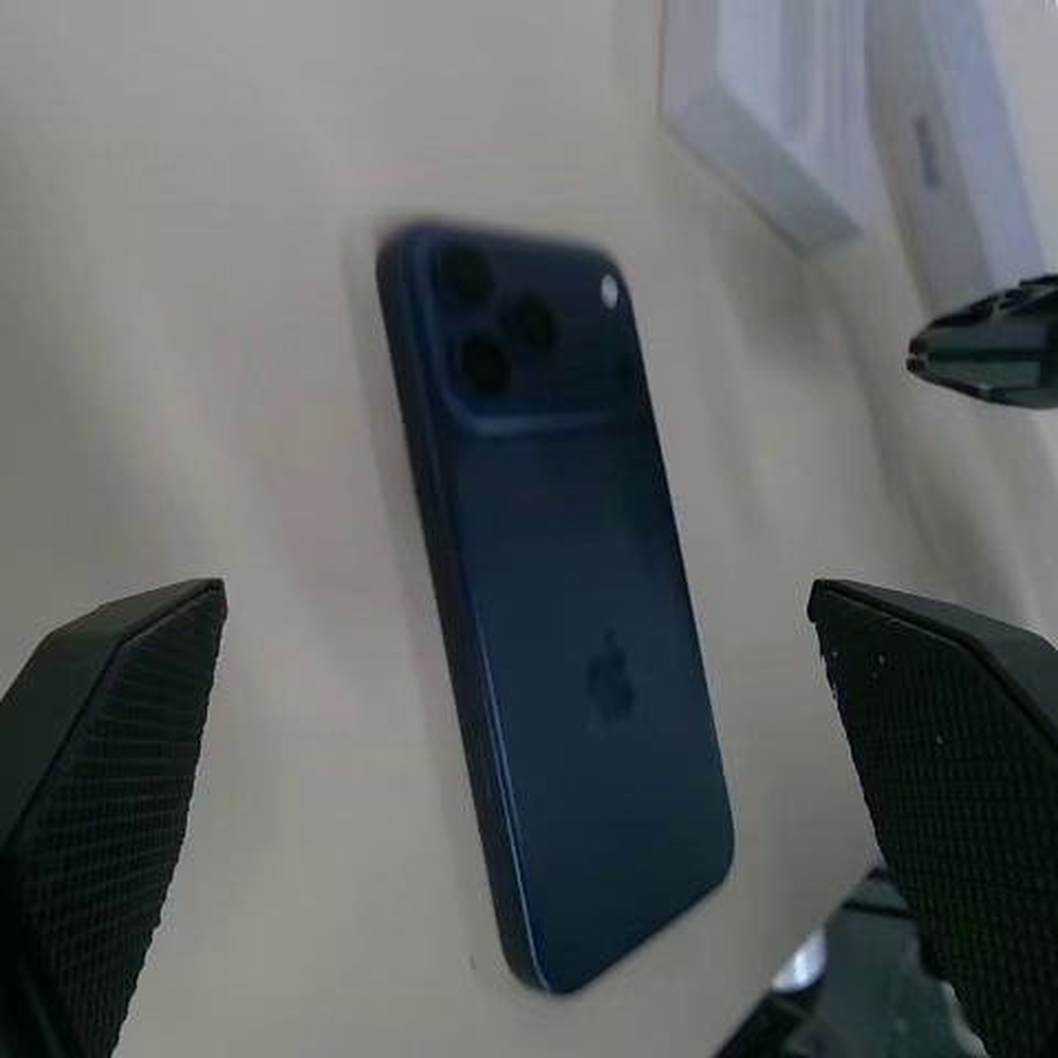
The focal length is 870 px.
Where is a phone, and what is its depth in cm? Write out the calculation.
Position in the image: (512, 329)
Edges: (493, 231), (630, 950)
Size in pixels = √((630 − 493)² + (950 − 231)²) = 732 px
Real size ≈ 16.7 cm
Distance from the camera = focal length × real size ÷ size in pixels = 870 × 16.7 ÷ 732 = 19.8 cm
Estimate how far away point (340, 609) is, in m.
0.167
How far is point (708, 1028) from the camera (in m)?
0.225
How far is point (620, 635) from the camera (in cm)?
20.8
